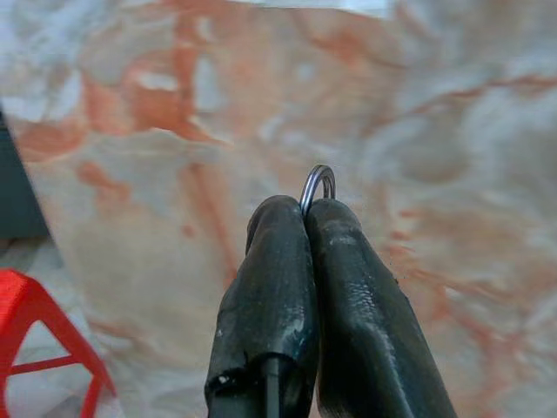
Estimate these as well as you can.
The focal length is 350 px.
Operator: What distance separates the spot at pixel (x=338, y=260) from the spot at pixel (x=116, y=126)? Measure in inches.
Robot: 8.8 inches
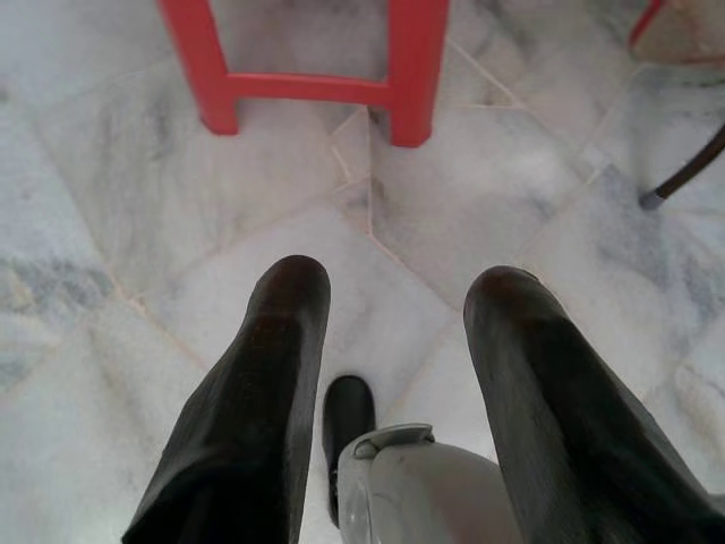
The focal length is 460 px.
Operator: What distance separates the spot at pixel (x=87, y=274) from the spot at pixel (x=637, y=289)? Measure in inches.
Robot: 31.2 inches
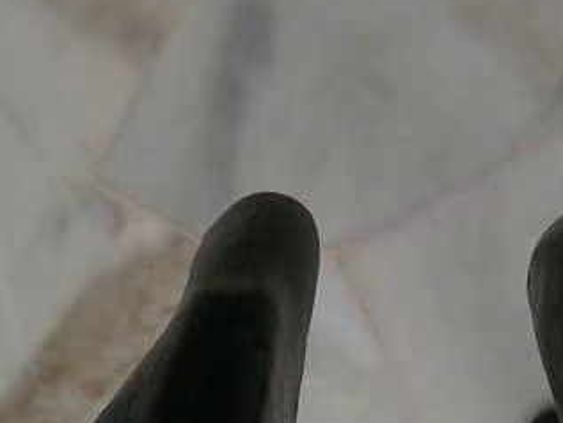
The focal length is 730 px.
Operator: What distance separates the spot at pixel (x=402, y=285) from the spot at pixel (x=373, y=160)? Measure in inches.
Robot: 4.5 inches
